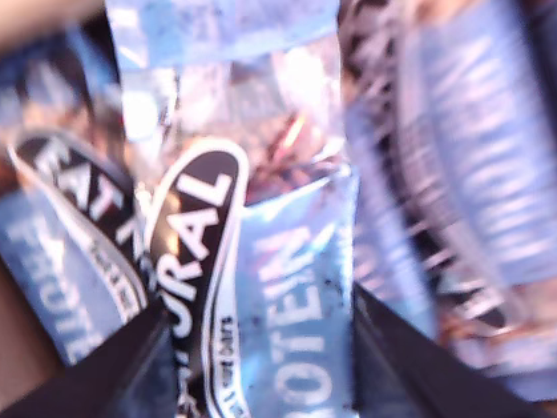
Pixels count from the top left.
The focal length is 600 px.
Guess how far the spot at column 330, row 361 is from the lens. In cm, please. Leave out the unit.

11.2

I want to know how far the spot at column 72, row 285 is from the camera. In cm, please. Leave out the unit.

16.0

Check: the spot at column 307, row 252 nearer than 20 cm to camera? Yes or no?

Yes.

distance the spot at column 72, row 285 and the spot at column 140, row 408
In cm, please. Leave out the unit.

7.6

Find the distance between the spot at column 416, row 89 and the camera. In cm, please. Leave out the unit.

14.2

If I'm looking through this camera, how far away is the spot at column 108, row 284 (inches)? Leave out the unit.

6.3

